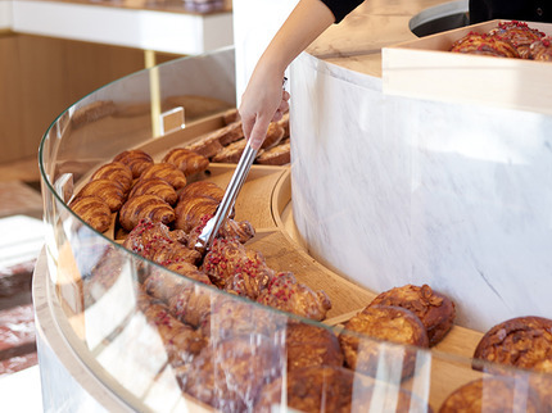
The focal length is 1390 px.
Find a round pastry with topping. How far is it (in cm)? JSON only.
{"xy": [422, 308], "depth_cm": 186.6}
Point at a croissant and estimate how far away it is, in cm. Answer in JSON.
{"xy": [145, 212], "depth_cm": 221.1}
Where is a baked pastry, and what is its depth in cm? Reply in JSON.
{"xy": [523, 343], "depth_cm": 178.4}
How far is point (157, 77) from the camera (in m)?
2.645
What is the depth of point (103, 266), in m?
1.800
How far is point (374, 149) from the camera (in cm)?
196.7
